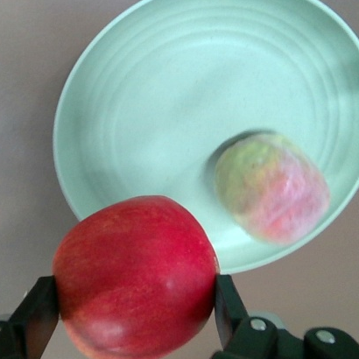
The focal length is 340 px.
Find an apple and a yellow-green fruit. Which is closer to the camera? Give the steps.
Apple: pixel (136, 278), depth ~ 13.2 cm
Yellow-green fruit: pixel (272, 186), depth ~ 22.2 cm
Comparison: 13.2 < 22.2
Closer to the camera: apple
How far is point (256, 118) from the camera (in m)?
0.26
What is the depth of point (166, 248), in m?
0.14
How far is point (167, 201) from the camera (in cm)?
16.4
